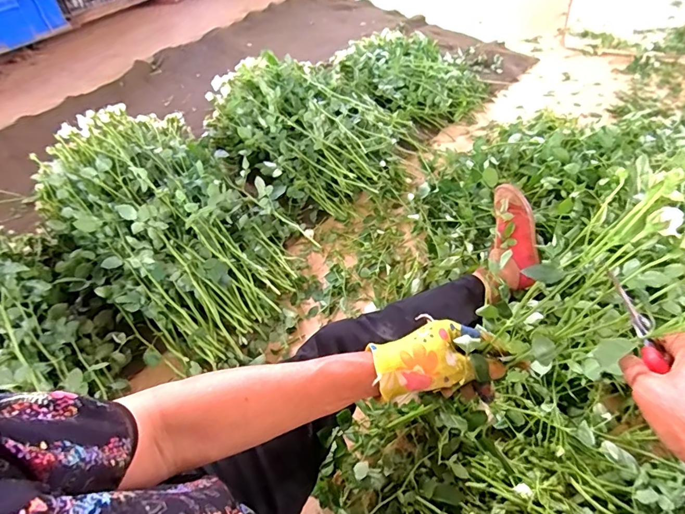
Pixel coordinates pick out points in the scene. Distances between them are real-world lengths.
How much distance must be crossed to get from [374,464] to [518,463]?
225mm

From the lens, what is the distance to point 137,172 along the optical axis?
0.83 meters

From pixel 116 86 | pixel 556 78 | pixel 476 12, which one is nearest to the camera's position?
pixel 556 78

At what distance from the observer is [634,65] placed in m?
1.32

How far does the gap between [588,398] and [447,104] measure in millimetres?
844

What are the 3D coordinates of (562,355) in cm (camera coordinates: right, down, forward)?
(38.1, 17.0, 68.3)

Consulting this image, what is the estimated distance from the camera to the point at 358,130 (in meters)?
1.07

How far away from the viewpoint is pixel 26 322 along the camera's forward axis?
2.271 feet

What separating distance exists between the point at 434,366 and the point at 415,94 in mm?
1015

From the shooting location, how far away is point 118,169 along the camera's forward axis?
0.83 metres

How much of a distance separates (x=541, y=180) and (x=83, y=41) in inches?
73.63

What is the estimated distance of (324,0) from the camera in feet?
5.89

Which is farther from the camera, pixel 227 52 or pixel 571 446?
pixel 227 52

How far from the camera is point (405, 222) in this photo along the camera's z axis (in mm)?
976

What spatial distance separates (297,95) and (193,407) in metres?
0.90

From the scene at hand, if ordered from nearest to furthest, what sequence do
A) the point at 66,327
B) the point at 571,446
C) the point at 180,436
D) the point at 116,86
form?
the point at 180,436 → the point at 571,446 → the point at 66,327 → the point at 116,86

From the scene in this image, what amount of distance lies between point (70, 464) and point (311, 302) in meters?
0.63

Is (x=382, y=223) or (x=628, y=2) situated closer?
(x=382, y=223)

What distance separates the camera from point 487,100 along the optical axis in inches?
48.67

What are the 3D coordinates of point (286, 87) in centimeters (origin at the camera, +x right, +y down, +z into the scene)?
(-14.9, -44.8, 104.5)

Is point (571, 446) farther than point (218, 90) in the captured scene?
No

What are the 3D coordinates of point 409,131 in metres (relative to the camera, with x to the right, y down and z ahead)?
(0.190, -0.354, 1.112)

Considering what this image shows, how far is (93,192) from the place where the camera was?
811 mm
